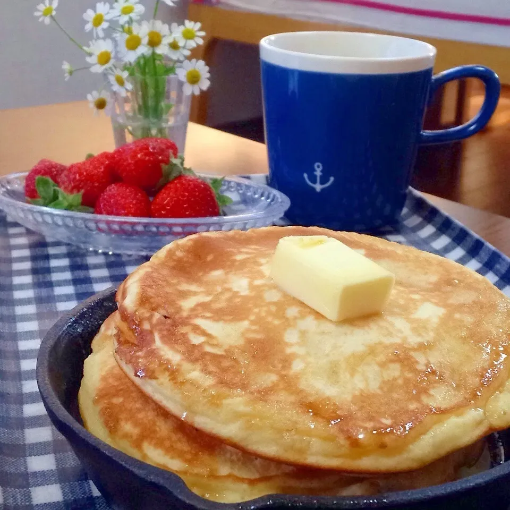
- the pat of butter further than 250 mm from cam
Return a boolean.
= True
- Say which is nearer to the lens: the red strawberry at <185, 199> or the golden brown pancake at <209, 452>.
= golden brown pancake
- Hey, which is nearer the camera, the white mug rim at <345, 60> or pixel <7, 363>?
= pixel <7, 363>
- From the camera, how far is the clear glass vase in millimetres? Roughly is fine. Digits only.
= 544
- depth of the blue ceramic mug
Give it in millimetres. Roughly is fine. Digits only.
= 456
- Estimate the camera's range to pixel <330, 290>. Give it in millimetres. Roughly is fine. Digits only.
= 313
